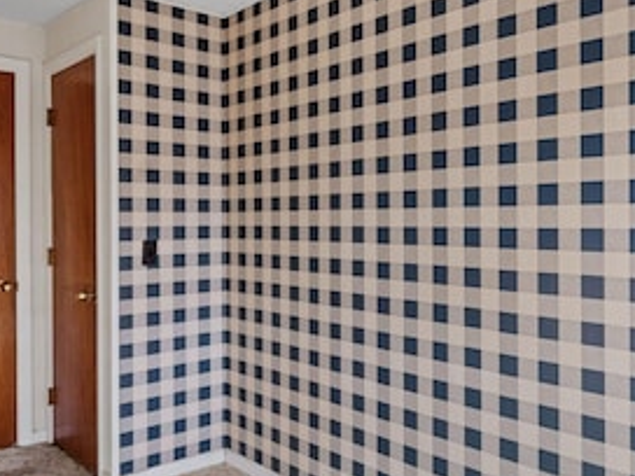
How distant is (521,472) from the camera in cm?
214

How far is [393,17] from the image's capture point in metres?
2.55

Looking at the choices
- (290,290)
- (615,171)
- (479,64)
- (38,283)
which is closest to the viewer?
(615,171)

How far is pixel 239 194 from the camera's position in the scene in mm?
3413

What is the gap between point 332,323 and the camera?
2840mm

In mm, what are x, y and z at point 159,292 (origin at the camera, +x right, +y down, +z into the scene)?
(-768, 267, 3263)

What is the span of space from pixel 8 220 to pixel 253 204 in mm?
1437

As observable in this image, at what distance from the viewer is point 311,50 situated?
2.95m

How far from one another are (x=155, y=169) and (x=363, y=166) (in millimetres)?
1131

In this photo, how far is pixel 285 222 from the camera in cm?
310

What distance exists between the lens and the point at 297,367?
9.91 feet

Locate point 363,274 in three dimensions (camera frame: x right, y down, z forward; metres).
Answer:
(0.19, 0.15, 2.69)

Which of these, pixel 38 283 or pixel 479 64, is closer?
pixel 479 64

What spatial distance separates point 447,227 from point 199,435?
1.83 m

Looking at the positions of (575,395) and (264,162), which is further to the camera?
(264,162)

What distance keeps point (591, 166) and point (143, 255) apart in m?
2.11

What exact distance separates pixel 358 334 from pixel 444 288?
501 mm

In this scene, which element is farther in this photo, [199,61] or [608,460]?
[199,61]

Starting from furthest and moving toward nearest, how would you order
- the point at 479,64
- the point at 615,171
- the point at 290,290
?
1. the point at 290,290
2. the point at 479,64
3. the point at 615,171

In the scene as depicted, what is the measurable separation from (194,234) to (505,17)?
74.7 inches

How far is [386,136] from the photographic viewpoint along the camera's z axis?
2.59 metres

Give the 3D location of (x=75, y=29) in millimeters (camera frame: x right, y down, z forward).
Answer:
(-1244, -1084, 3435)

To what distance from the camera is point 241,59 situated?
3.38 m
